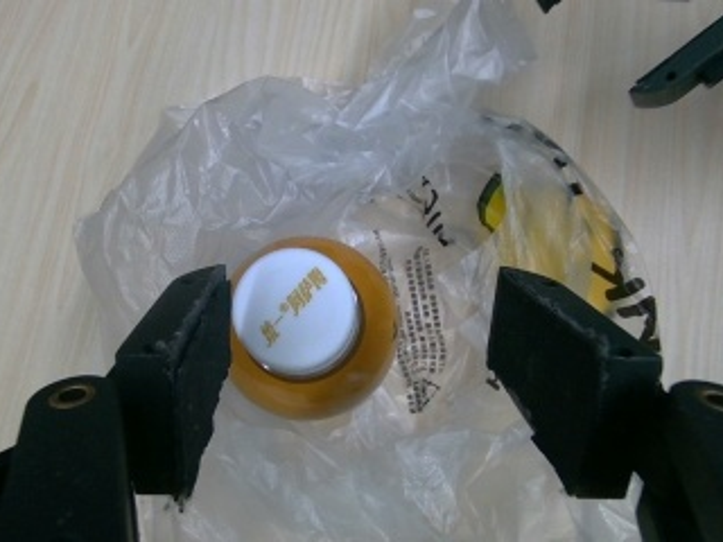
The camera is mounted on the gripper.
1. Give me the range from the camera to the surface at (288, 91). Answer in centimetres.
23 centimetres
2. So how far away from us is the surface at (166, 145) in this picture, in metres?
0.19 metres
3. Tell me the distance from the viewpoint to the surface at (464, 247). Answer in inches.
11 inches
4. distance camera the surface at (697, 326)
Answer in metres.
0.29 metres
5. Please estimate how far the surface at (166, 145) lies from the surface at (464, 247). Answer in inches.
6 inches
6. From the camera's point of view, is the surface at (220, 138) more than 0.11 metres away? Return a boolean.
True
